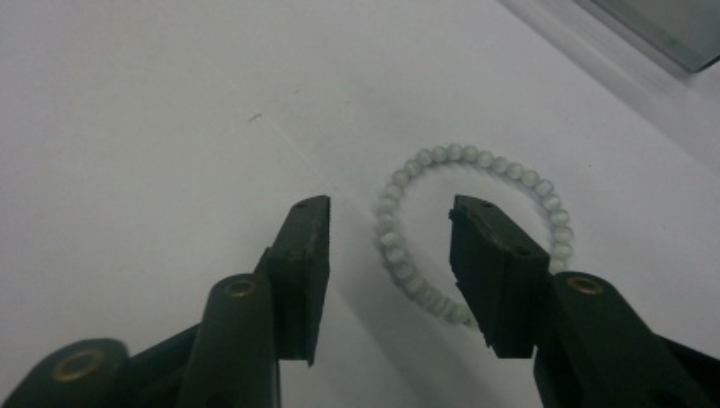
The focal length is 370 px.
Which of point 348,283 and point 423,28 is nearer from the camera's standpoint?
point 348,283

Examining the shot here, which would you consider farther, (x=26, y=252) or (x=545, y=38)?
(x=545, y=38)

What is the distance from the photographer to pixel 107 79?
0.149 metres

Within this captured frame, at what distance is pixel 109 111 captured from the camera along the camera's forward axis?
14.5 cm

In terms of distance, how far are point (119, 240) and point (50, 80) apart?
0.078 meters

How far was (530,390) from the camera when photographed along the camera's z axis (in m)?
0.115

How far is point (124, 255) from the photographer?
12.8 centimetres

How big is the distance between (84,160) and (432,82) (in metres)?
0.138

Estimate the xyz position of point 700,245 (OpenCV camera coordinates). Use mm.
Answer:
(119, 15, 128)

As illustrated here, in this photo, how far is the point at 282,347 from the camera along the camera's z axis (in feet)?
0.239

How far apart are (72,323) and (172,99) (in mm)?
88

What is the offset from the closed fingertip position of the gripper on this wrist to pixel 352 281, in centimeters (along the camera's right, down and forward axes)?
(-1.1, 2.0, 1.3)

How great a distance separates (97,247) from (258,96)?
0.080 meters

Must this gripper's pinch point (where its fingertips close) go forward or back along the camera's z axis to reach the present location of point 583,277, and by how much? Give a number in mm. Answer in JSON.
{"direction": "back", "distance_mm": 44}

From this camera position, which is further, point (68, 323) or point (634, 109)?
point (634, 109)

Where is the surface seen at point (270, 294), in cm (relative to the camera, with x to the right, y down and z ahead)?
(-1.6, 1.6, 6.5)

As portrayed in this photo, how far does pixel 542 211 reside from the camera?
0.433ft

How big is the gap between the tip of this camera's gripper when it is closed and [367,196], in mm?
24

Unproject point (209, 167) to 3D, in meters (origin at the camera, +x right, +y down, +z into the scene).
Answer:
(-0.056, -0.013, 0.138)

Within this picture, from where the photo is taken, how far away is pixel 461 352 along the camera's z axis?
11.8 centimetres

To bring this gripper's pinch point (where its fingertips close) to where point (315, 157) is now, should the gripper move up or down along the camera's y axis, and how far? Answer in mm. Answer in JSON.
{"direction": "up", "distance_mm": 24}

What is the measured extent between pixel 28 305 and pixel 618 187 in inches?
8.29

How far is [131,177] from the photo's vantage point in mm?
137

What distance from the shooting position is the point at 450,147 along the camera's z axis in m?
0.135

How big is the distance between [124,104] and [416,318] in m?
0.138
